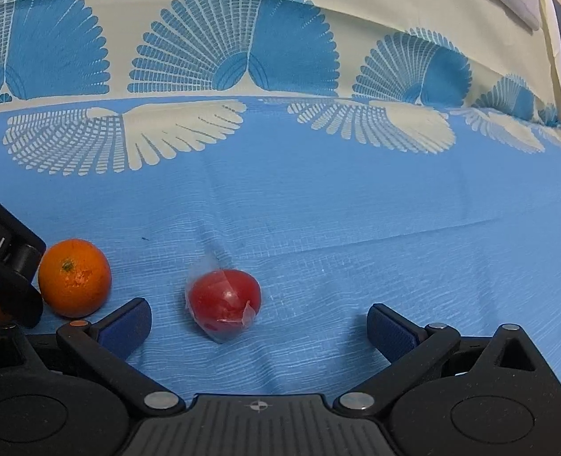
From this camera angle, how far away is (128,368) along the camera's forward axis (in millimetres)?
66

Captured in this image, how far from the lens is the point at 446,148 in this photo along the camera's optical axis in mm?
348

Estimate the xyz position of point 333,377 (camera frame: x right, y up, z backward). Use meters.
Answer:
(0.023, -0.062, -0.126)

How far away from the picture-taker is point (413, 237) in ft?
0.681

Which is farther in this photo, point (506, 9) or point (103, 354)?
point (506, 9)

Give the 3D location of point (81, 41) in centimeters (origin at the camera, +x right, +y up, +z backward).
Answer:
(-22.4, 21.4, -28.4)

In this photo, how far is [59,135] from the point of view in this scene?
0.865 ft

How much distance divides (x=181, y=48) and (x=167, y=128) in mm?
128

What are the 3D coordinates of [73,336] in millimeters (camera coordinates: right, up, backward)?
(-57, -30, -75)

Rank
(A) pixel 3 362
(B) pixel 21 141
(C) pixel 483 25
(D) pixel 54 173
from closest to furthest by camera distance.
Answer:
(A) pixel 3 362
(D) pixel 54 173
(B) pixel 21 141
(C) pixel 483 25

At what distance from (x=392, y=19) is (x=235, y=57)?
0.253 m

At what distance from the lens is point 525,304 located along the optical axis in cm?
16.7

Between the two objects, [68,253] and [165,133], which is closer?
[68,253]

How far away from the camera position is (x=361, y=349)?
139 millimetres

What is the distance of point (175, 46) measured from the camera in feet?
1.098

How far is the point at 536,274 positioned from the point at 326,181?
0.182m

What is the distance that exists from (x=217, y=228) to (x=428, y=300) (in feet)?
0.416

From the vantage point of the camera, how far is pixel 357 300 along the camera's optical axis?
6.34 inches

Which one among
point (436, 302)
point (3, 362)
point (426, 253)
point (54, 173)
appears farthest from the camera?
point (54, 173)

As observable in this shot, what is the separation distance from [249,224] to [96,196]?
11.1cm

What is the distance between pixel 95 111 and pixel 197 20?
159mm

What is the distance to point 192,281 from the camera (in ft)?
0.474

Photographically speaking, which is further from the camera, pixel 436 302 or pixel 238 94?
pixel 238 94
